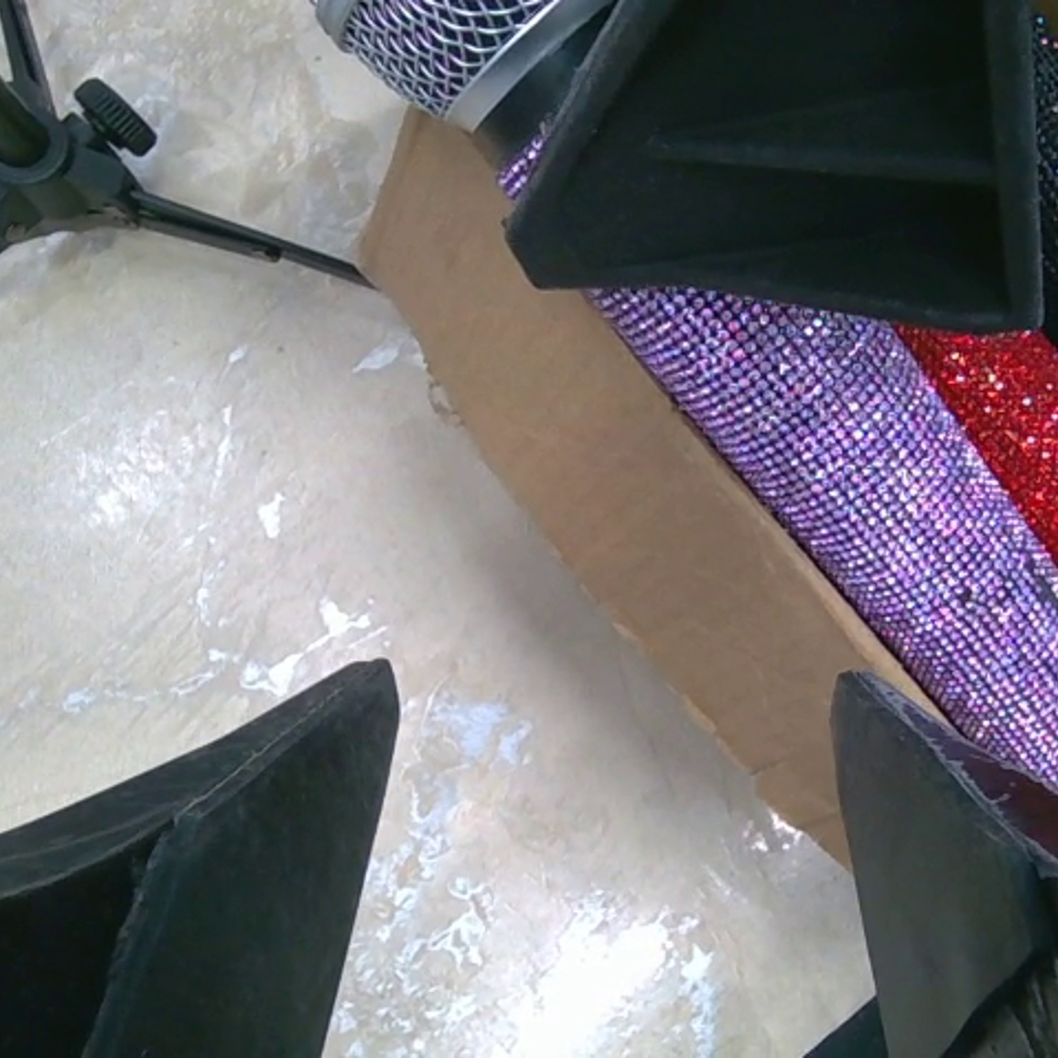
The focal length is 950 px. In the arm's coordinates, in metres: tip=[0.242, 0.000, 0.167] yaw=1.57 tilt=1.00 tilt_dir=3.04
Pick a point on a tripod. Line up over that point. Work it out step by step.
Tripod: at (47, 186)
Where the gripper would land: (556, 683)
Offset right in the picture ≈ -0.141 m
Offset up in the picture ≈ 0.130 m
Picture right, in the arm's axes = (cos(yaw), sin(yaw)) = (cos(1.57), sin(1.57)) = (0.001, 1.000)
Picture up, in the arm's axes = (-sin(yaw), cos(yaw)) = (-1.000, 0.001)
Move = offset right · picture right + offset up · picture up = -0.141 · (0.001, 1.000) + 0.130 · (-1.000, 0.001) = (-0.130, -0.141) m
New position = tip + move = (0.242, 0.000) + (-0.130, -0.141) = (0.112, -0.141) m
Distance to move = √((-0.130)² + (-0.141)²) = 0.192 m
Already lined up (within 0.02 m)? 0.192 ≥ 0.02, so no
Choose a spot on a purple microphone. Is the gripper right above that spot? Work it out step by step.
Purple microphone: at (801, 386)
Where the gripper would land: (556, 683)
Offset right in the picture ≈ 0.036 m
Offset up in the picture ≈ 0.055 m
Picture right, in the arm's axes = (cos(yaw), sin(yaw)) = (cos(1.57), sin(1.57)) = (0.001, 1.000)
Picture up, in the arm's axes = (-sin(yaw), cos(yaw)) = (-1.000, 0.001)
Move = offset right · picture right + offset up · picture up = 0.036 · (0.001, 1.000) + 0.055 · (-1.000, 0.001) = (-0.055, 0.036) m
New position = tip + move = (0.242, 0.000) + (-0.055, 0.036) = (0.187, 0.036) m
Distance to move = √((-0.055)² + 0.036²) = 0.066 m
Lined up (within 0.02 m)? 0.066 ≥ 0.02, so no
